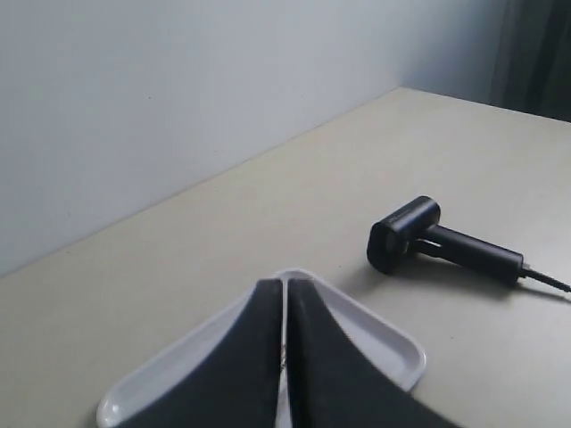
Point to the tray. [393, 343]
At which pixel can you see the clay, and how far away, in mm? Not visible
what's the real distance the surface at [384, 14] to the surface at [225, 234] 610 mm
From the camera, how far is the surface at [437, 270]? 514 mm
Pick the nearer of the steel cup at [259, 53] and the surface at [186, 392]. Steel cup not found
